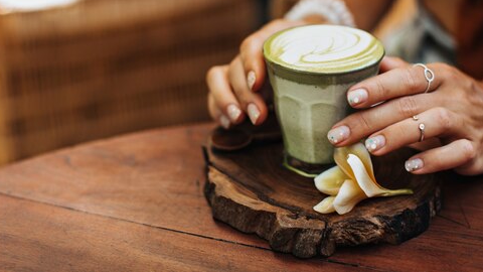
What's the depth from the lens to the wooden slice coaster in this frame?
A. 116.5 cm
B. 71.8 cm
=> B. 71.8 cm
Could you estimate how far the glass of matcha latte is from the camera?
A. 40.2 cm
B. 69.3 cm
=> B. 69.3 cm
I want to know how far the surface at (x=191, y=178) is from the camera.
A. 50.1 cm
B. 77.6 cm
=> B. 77.6 cm
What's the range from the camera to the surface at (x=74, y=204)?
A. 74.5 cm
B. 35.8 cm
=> A. 74.5 cm
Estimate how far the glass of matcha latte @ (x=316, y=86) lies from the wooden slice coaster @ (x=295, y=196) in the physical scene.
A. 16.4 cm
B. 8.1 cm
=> B. 8.1 cm
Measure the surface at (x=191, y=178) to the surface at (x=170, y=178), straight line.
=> 1.6 cm
